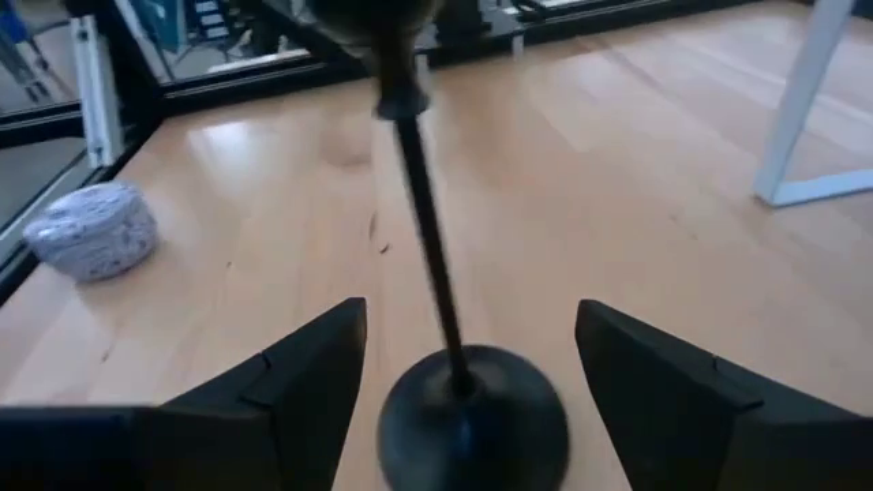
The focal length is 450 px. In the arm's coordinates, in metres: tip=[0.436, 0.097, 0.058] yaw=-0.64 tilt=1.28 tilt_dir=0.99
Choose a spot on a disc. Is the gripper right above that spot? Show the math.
Disc: at (483, 442)
Spot straight below the gripper: (477, 318)
Offset right in the picture: about -0.005 m
Offset up in the picture: about 0.000 m
Picture right, in the arm's axes = (cos(yaw), sin(yaw)) = (cos(-0.64), sin(-0.64)) = (0.802, -0.597)
Picture up, in the arm's axes = (-sin(yaw), cos(yaw)) = (0.597, 0.802)
Move = offset right * picture right + offset up * picture up = -0.005 * (0.802, -0.597) + 0.000 * (0.597, 0.802) = (-0.004, 0.003) m
Goal = tip + move = (0.436, 0.097) + (-0.004, 0.003) = (0.432, 0.100) m
Length of the move = sqrt((-0.004)^2 + 0.003^2) = 0.005 m
Lined up (within 0.02 m)? 0.005 < 0.02, so yes
